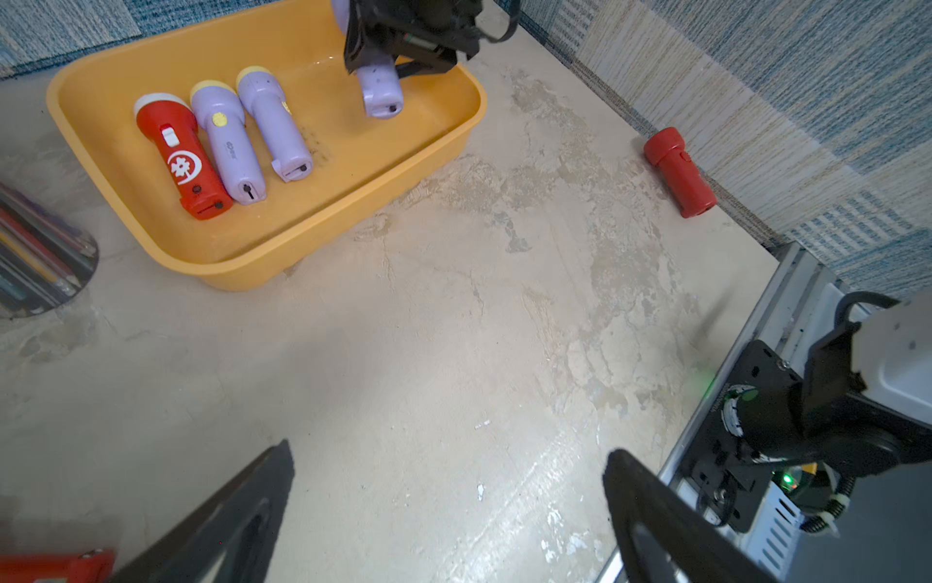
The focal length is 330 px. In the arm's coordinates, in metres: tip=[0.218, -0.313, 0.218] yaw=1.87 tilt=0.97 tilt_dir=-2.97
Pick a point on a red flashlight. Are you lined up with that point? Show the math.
Red flashlight: pixel (166, 122)
Going straight down, the gripper lands at: (407, 467)
Gap right in the picture ~ -0.244 m
Gap up in the picture ~ 0.264 m
Picture right, in the arm's axes = (cos(yaw), sin(yaw)) = (cos(1.87), sin(1.87)) = (-0.295, 0.956)
Picture up, in the arm's axes = (-sin(yaw), cos(yaw)) = (-0.956, -0.295)
Move = gap right * picture right + gap up * picture up = -0.244 * (-0.295, 0.956) + 0.264 * (-0.956, -0.295) = (-0.180, -0.311) m
New position = tip + move = (0.218, -0.313) + (-0.180, -0.311) = (0.038, -0.624) m
Length of the move = sqrt((-0.180)**2 + (-0.311)**2) = 0.359 m
Lined up (within 0.02 m)? 0.359 >= 0.02, so no
